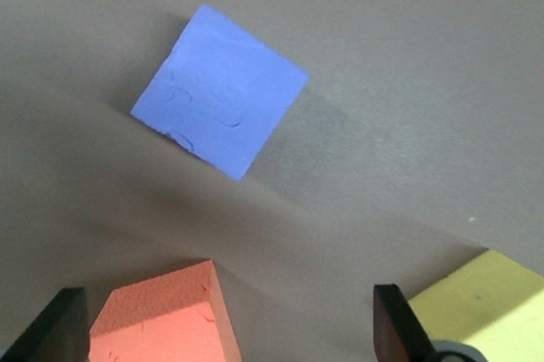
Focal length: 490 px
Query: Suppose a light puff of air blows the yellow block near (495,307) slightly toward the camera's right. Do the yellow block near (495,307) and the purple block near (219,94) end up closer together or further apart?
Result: Further apart.
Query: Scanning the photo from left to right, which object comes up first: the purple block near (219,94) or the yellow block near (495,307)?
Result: The purple block.
